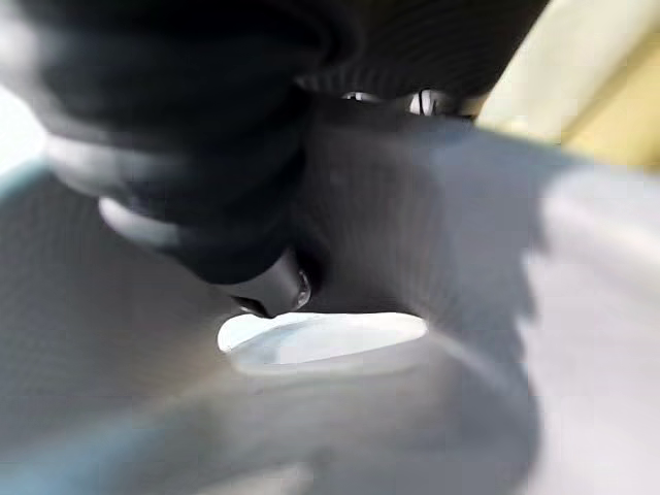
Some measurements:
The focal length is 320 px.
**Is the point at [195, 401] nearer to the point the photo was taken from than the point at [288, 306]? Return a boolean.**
false

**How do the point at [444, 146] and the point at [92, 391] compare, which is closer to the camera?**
the point at [444, 146]

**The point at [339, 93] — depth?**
0.077 metres

